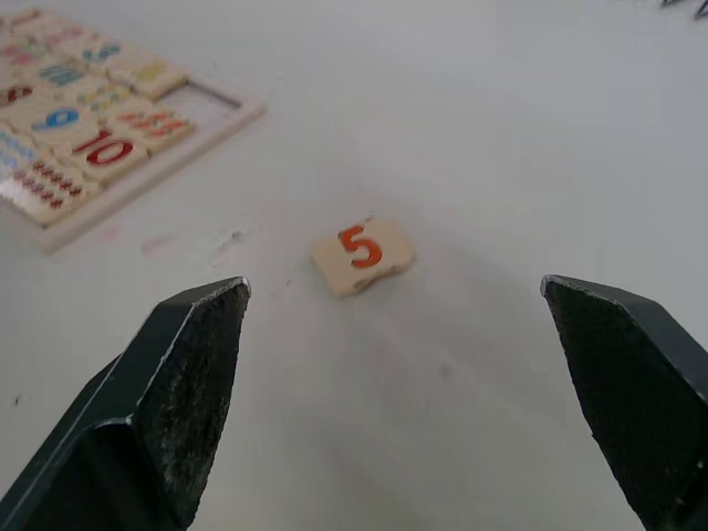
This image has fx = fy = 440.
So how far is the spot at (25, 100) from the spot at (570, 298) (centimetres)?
26.3 cm
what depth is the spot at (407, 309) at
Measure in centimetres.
15.4 cm
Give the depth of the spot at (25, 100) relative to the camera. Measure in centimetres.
21.7 cm
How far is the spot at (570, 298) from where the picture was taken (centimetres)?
9.0 cm
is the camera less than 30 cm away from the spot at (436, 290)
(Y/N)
Y
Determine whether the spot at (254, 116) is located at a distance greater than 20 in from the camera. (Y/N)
N
